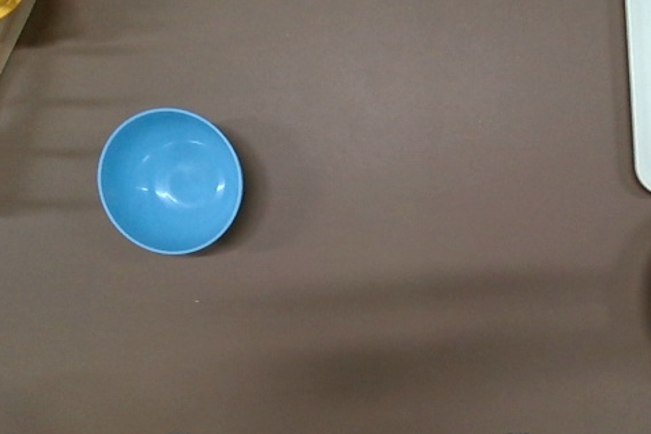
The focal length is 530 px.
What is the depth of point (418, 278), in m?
0.54
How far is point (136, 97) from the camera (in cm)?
52.5
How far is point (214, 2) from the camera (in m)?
0.51
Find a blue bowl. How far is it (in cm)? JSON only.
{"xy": [169, 169], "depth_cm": 52.0}
